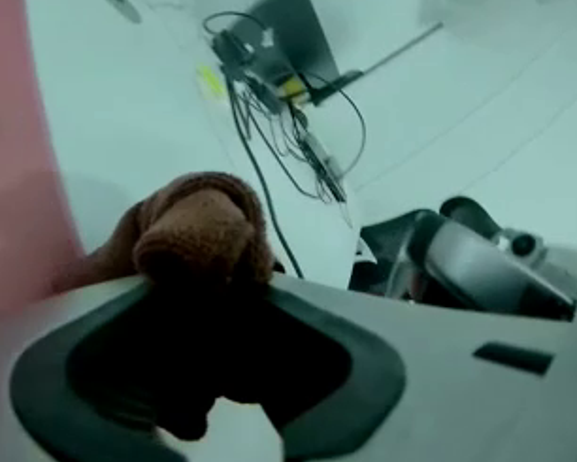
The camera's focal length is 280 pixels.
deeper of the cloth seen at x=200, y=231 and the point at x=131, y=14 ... The point at x=131, y=14.
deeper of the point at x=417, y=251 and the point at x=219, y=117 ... The point at x=219, y=117.
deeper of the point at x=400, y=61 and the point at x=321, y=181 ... The point at x=400, y=61.
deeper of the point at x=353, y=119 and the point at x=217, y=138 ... The point at x=353, y=119.
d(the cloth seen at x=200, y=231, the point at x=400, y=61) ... 169.3 centimeters.
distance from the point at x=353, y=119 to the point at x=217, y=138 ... 135.0 centimeters.
